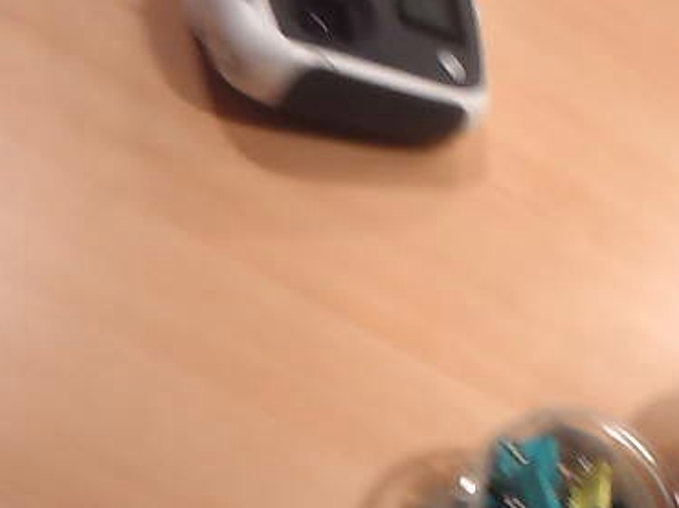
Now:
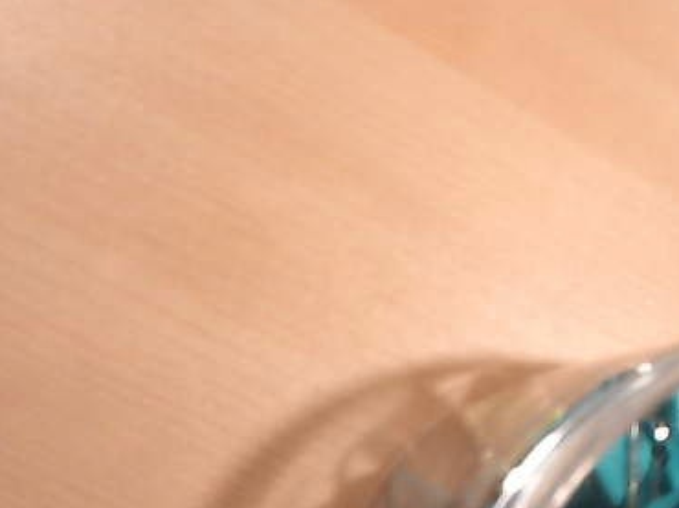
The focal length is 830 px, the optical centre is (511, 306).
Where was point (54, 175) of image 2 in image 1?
[297, 408]
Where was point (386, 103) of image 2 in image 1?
[408, 381]
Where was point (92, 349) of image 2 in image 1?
[311, 468]
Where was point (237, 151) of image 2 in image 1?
[356, 399]
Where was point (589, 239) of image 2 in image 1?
[487, 431]
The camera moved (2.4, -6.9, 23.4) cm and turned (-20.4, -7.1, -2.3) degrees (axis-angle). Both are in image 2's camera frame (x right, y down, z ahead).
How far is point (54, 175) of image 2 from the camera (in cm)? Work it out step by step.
In image 1: (297, 408)
Lens distortion: small
Corrected for the turn = (297, 408) rotated by (20.4, 7.1, 2.3) degrees = (404, 102)
Shift in x = 404 - 54 = 350 px
Pixels from centre = 404 - 511 = -107 px
Depth = (focal length · move right - pixels from centre · move ahead) / shift = (830 · 2.4 - (-107) · 23.4) / 350 = (1992 - (-2503.8)) / 350 = 4495.8 / 350 = 12.8 cm
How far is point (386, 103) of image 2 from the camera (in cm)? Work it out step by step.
In image 1: (408, 381)
Lens distortion: small
Corrected for the turn = (408, 381) rotated by (20.4, 7.1, 2.3) degrees = (514, 78)
Shift in x = 514 - 386 = 128 px
Pixels from centre = 514 - 511 = 3 px
Depth = (focal length · move right - pixels from centre · move ahead) / shift = (830 · 2.4 - 3 · 23.4) / 128 = (1992 - 70.2) / 128 = 1921.8 / 128 = 15.0 cm
